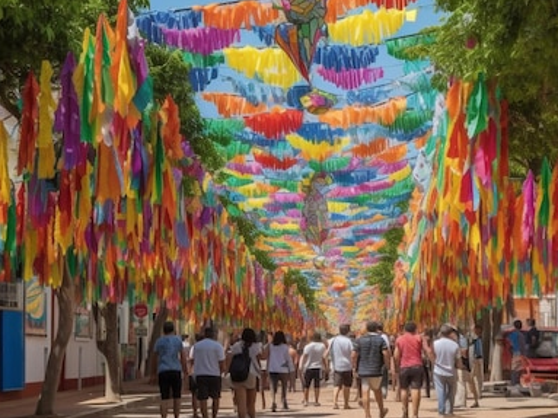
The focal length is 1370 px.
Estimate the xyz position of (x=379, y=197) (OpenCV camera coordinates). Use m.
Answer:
(3.37, -0.39, 45.94)

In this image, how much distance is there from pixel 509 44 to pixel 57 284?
9.66m

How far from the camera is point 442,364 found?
81.3ft

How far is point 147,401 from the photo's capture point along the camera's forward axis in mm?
35680

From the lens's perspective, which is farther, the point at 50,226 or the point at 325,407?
the point at 325,407

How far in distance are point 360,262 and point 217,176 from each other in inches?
1430

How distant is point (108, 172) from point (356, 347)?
954 cm

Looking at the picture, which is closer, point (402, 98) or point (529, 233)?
point (529, 233)

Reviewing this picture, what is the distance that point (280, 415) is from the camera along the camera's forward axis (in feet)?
88.3

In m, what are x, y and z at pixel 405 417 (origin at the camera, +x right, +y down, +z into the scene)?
(2.28, 3.76, 24.70)

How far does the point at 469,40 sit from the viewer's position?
18.6 meters

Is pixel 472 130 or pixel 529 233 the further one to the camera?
pixel 529 233

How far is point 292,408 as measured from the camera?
1196 inches

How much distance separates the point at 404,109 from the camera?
32022 millimetres

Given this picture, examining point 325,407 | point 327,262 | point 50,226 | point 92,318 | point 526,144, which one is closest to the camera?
point 50,226

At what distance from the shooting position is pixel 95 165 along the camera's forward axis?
56.8 feet

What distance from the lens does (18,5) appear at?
52.7ft

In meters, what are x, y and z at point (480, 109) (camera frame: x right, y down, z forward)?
(2.78, -1.37, 18.92)

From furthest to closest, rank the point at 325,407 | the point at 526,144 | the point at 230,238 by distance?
the point at 230,238
the point at 325,407
the point at 526,144

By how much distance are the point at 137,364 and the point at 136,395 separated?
25744mm

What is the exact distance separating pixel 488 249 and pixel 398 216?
29.7 metres

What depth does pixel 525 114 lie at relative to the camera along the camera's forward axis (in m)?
24.7

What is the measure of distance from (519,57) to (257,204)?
32.2m
